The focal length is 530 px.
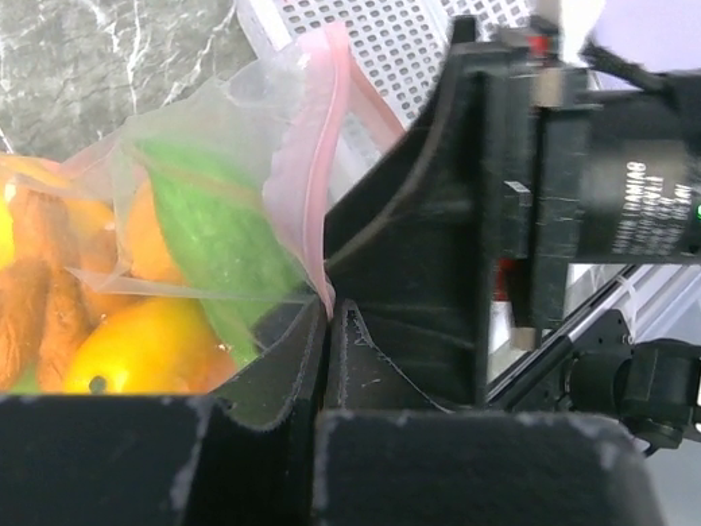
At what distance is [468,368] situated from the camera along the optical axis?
0.155 meters

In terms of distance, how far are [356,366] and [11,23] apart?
0.374 metres

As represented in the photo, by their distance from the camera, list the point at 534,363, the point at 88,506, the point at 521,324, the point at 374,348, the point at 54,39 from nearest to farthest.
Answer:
the point at 88,506, the point at 374,348, the point at 521,324, the point at 54,39, the point at 534,363

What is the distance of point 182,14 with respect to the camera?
39.2cm

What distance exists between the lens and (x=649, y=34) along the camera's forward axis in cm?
60.2

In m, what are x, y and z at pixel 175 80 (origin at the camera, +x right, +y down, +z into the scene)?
(-0.129, -0.135, 0.386)

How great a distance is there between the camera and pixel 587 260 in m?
0.163

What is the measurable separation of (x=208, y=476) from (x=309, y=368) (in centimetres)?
5.4

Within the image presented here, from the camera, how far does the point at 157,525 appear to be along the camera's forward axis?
0.100 feet

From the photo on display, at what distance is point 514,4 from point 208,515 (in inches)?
19.92

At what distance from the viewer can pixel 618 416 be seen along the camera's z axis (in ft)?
1.574

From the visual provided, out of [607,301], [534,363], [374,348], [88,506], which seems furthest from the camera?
[607,301]

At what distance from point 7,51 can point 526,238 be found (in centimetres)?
35.5

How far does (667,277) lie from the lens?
0.649m

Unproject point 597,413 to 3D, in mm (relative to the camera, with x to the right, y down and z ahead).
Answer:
(238, 145, 506)

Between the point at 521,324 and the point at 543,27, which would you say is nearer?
the point at 543,27

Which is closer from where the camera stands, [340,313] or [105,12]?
[340,313]

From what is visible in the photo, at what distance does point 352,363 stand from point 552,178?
0.077 meters

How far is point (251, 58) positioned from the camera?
41.4 centimetres

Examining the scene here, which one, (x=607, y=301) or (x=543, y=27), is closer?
(x=543, y=27)

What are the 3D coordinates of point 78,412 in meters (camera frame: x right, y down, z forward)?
(-0.017, 0.009, 0.033)

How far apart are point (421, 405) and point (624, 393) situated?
0.469 metres

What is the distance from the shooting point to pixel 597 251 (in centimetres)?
15.8
